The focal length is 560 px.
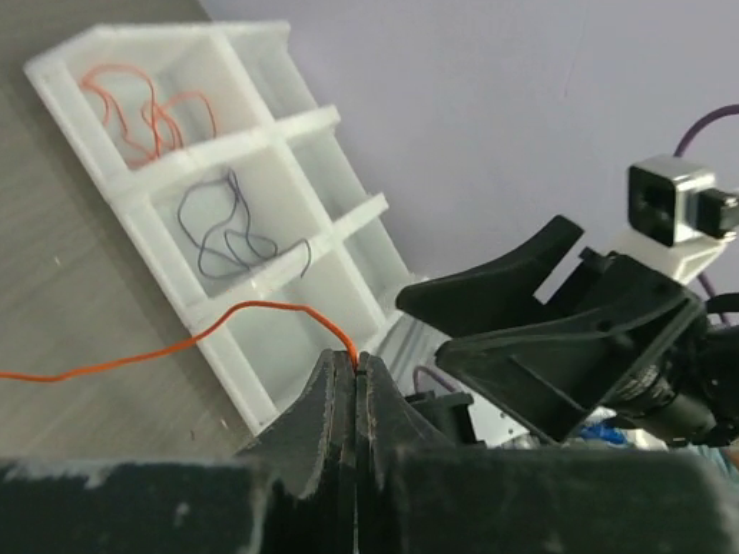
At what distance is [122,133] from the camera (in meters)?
0.517

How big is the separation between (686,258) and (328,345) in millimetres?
416

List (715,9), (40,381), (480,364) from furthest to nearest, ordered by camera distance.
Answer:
(715,9) → (40,381) → (480,364)

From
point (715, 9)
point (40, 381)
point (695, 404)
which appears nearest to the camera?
point (695, 404)

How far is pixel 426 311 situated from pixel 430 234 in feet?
1.528

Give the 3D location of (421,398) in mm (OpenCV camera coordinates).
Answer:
(50, 116, 535)

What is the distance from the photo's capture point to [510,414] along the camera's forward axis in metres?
0.275

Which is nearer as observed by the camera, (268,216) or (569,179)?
(268,216)

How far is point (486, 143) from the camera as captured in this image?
699 mm

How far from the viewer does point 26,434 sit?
0.371 meters

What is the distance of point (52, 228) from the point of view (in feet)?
1.428

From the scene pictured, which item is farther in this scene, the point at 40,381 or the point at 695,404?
the point at 40,381

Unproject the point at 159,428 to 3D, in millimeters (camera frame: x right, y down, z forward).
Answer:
(-169, 123, 447)

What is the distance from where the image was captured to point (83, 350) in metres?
0.422

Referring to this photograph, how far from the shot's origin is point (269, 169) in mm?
578

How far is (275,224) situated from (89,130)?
20.7 centimetres

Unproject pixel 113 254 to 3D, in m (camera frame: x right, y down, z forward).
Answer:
(-0.215, -0.019, 0.470)

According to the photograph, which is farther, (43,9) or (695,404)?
(43,9)

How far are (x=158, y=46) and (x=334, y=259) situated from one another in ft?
0.847

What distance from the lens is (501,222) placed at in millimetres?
740

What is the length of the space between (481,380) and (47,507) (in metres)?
0.250

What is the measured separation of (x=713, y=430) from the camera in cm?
34.2

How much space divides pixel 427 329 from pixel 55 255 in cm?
52.4
